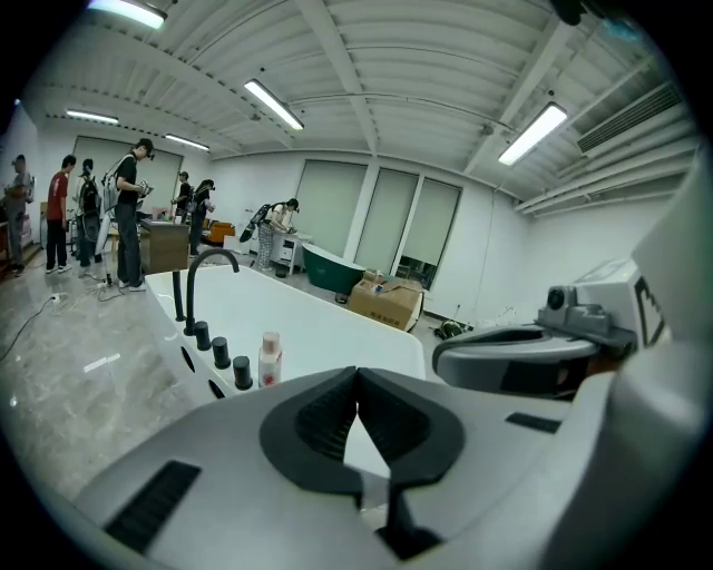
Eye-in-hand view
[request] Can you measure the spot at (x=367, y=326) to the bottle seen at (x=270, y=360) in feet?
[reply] 2.5 feet
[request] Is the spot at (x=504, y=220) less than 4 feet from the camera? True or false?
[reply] false
